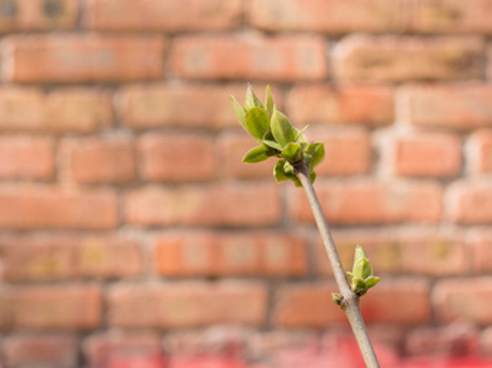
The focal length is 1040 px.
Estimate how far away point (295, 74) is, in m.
1.599
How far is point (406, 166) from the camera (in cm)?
160.4
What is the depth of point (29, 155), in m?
1.582
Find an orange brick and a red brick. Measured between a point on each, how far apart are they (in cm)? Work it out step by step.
Orange brick: pixel (84, 59), depth ≈ 158.9 cm
Red brick: pixel (186, 305), depth ≈ 158.1 cm
Offset in the image plane ≈ 40.5 cm
Depth offset = 158.9 - 158.1 = 0.8 cm
Distance = sqrt(offset in the image plane^2 + depth offset^2) = sqrt(40.5^2 + 0.8^2) = 40.5 cm
